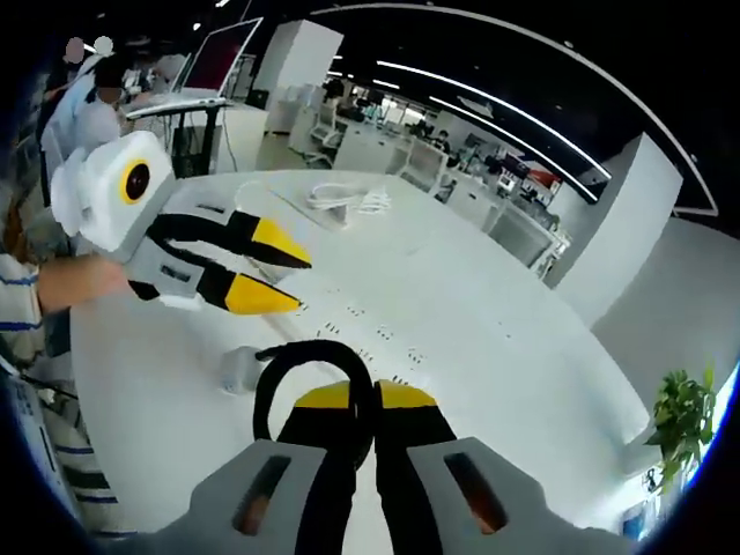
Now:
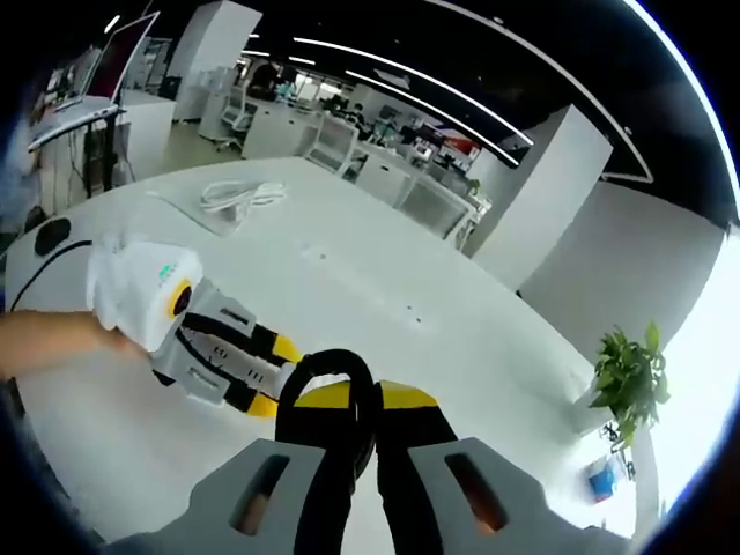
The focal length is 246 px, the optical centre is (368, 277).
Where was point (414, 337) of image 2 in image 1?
[503, 351]
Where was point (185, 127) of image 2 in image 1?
[274, 139]
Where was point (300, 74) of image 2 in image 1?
[385, 98]
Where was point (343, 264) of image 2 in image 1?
[443, 275]
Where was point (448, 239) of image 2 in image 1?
[531, 269]
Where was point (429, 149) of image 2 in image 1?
[512, 181]
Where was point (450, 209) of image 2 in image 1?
[534, 241]
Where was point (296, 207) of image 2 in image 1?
[398, 219]
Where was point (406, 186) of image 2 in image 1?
[492, 216]
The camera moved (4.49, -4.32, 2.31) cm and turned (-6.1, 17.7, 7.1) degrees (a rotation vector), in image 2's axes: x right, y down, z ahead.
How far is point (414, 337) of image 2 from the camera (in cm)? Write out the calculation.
In image 1: (503, 351)
Lens distortion: too large to triangulate
Depth ≈ 44.7 cm
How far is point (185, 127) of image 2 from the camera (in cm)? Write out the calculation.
In image 1: (274, 139)
Lens distortion: too large to triangulate
Depth ≈ 264.8 cm
